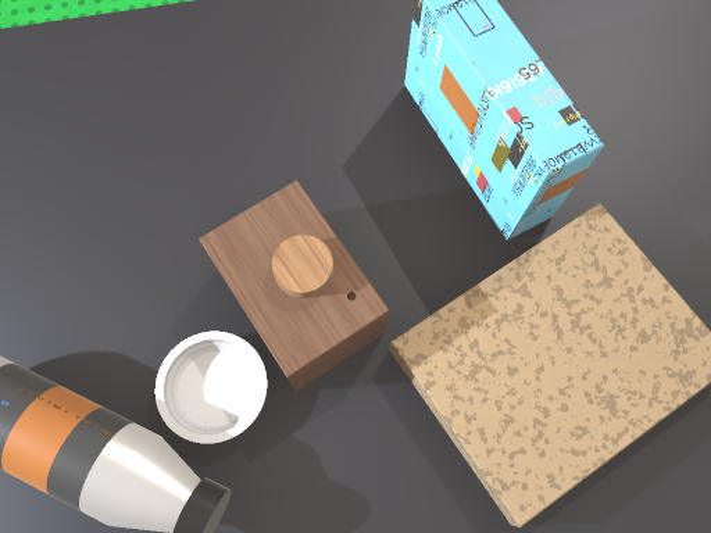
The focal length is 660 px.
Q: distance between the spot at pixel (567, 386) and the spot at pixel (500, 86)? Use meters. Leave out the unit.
0.150

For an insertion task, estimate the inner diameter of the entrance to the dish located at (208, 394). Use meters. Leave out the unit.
0.049

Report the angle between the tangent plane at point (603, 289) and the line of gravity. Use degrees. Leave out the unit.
90

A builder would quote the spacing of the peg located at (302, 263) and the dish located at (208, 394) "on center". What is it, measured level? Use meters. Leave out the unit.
0.071

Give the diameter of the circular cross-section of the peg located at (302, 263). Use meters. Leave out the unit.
0.029

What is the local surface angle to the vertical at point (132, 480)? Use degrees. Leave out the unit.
71

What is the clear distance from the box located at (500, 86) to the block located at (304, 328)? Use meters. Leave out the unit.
0.088

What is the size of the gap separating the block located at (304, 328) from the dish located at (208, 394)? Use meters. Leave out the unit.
0.006

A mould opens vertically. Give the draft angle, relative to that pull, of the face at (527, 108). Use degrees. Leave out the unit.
90

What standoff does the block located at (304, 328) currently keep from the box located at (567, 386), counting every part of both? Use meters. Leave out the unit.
0.009

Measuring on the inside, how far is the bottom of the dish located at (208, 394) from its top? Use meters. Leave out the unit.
0.010

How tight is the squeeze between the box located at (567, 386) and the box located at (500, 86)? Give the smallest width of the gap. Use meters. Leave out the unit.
0.011

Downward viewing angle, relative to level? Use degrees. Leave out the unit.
72

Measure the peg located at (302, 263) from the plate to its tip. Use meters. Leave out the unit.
0.010

